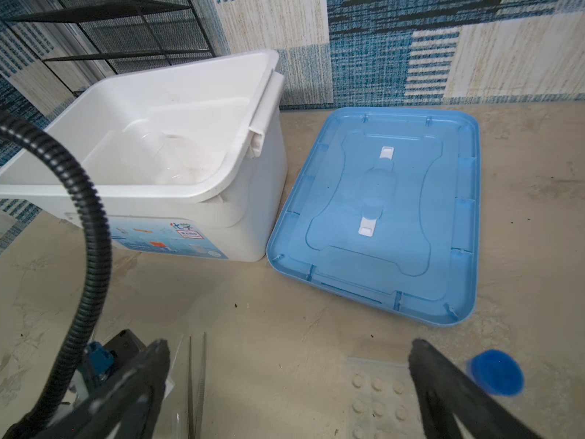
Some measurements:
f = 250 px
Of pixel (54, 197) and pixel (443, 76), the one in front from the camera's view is pixel (54, 197).
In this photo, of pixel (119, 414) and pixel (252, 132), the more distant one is pixel (252, 132).
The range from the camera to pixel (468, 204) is 32.5 cm.
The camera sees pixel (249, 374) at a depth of 27.8 cm.
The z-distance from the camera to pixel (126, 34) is 54.2 cm.
